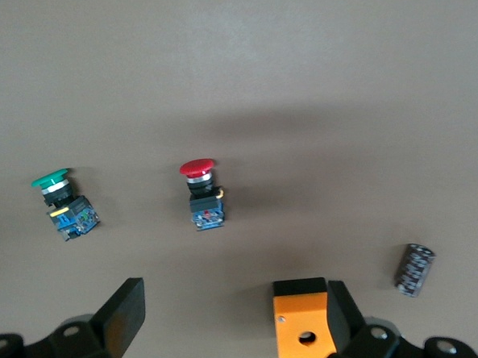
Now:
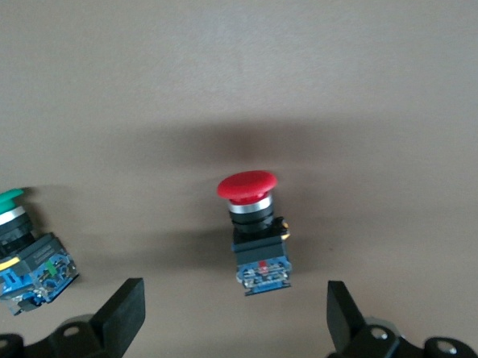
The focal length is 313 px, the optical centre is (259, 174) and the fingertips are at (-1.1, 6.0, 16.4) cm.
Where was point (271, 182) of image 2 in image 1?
[210, 165]
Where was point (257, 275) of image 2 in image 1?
[203, 219]
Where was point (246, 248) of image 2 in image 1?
[196, 202]
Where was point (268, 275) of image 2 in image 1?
[210, 219]
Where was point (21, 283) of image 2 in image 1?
[69, 222]
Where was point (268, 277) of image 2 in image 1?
[210, 220]
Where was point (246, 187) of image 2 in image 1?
[195, 168]
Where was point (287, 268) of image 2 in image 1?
[221, 215]
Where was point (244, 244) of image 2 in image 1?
[194, 201]
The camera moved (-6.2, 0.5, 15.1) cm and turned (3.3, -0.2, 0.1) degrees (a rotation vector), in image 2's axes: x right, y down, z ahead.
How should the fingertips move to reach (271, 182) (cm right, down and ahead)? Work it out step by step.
Same point in image 1: (210, 165)
Lens distortion: small
Without the rotation = (210, 165) rotated by (-3.3, 0.2, -0.1) degrees = (211, 183)
Parallax in x = 211 - 271 = -60 px
Pixels from centre = 211 - 259 = -48 px
Depth = (focal length * move right - pixels from centre * move ahead) / parallax = (313 * (-6.2) - (-48) * 15.1) / (-60) = (-1940.6 - (-724.8)) / (-60) = -1215.8 / (-60) = 20.3 cm
Right of the camera = (x - centre x) * depth / focal length = (271 - 259) * 20.3 / 313 = 0.8 cm
Down from the camera = (y - centre y) * depth / focal length = (182 - 174) * 20.3 / 313 = 0.5 cm
From the fingertips = (right, down, depth) - fingertips = (0.8, 0.5, 20.3) - (-1.1, 6.0, 16.4) = (1.9, -5.5, 3.9) cm
If I closed now, would that point be between the fingertips? no
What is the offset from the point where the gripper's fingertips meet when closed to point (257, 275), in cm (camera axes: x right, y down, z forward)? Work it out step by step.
Same point in image 1: (203, 219)
Lens distortion: small
Without the rotation = (203, 219) rotated by (-3.3, 0.2, -0.1) degrees = (204, 238)
Parallax in x = 204 - 257 = -53 px
Pixels from centre = 204 - 259 = -55 px
Depth = (focal length * move right - pixels from centre * move ahead) / parallax = (313 * (-6.2) - (-55) * 15.1) / (-53) = (-1940.6 - (-830.5)) / (-53) = -1110.1 / (-53) = 20.9 cm
Right of the camera = (x - centre x) * depth / focal length = (257 - 259) * 20.9 / 313 = -0.1 cm
Down from the camera = (y - centre y) * depth / focal length = (275 - 174) * 20.9 / 313 = 6.7 cm
From the fingertips = (right, down, depth) - fingertips = (-0.1, 6.7, 20.9) - (-1.1, 6.0, 16.4) = (1.0, 0.7, 4.5) cm
If I closed now, would that point be between the fingertips? no
